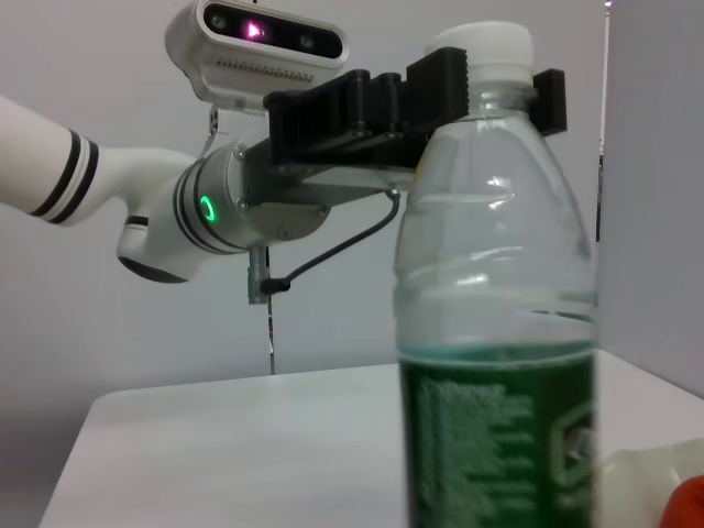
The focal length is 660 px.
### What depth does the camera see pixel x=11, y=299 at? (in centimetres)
That's 71.3 cm.

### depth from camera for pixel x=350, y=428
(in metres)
Somewhere near 0.612 m.

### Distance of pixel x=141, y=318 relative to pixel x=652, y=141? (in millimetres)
Around 582 mm.

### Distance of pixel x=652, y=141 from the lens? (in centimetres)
Maybe 70.3 cm.

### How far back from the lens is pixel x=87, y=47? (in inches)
Estimated at 26.7 in.

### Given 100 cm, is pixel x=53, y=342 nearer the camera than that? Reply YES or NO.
YES.

